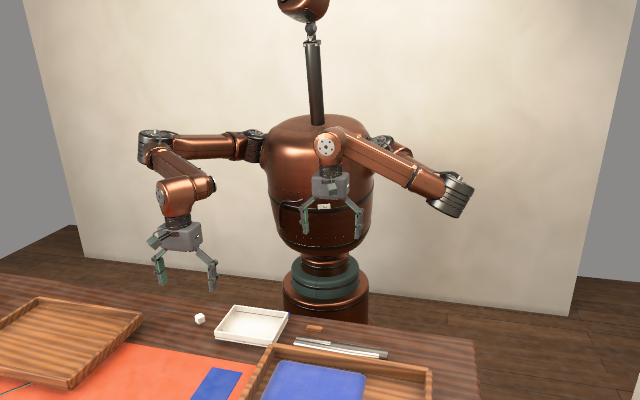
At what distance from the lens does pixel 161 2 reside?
2.29 metres

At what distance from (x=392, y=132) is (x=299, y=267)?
2.953 feet

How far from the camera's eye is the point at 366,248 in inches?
97.96

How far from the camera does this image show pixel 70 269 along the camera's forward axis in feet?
9.62

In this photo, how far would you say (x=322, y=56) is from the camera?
2173 millimetres

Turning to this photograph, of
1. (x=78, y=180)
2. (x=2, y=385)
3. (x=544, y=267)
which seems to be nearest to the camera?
(x=2, y=385)

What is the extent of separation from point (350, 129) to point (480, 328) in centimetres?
141.5

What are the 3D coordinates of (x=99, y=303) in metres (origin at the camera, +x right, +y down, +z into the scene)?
(-0.662, 0.311, 1.264)

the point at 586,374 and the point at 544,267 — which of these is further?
the point at 544,267

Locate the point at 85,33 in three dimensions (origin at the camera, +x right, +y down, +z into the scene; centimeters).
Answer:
(-137.6, -97.7, 247.2)

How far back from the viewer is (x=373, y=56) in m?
2.11

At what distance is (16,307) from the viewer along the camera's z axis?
1.25 meters

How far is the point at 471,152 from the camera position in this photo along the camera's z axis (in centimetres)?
214.8

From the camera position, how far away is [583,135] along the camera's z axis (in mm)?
1992

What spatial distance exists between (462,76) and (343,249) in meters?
1.08

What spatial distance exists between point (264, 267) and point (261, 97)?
107.7cm

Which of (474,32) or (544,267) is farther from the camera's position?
(544,267)

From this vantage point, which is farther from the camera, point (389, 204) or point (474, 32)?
point (389, 204)

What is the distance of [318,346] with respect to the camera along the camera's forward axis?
1030 millimetres

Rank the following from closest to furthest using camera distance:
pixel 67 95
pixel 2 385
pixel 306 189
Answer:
pixel 2 385
pixel 306 189
pixel 67 95

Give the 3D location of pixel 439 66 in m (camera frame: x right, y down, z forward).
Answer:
(0.581, -0.649, 2.048)

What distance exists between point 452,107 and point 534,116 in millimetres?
381

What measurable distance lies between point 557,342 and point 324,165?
5.770 feet
